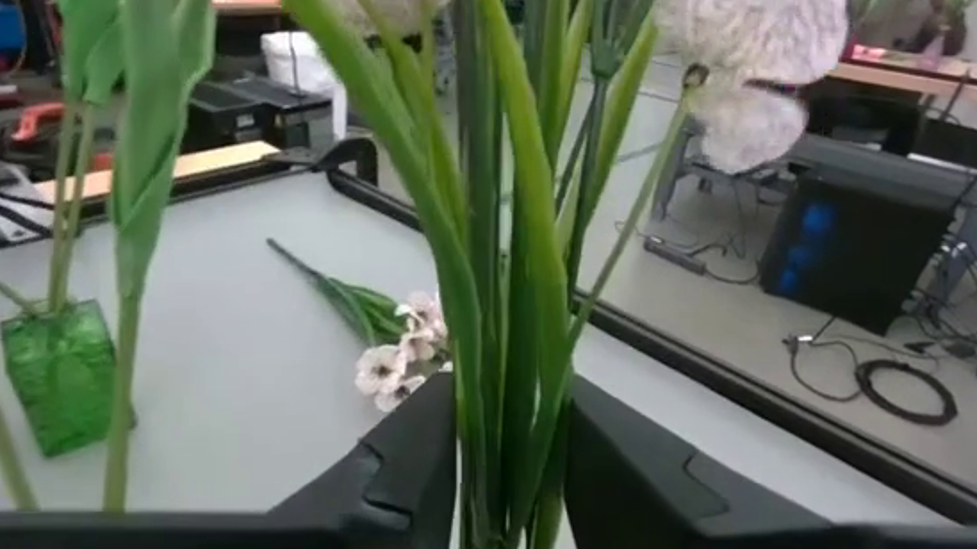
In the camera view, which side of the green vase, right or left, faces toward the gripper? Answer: right
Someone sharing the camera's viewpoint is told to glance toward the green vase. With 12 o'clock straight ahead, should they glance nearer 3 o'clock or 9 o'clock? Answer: 9 o'clock
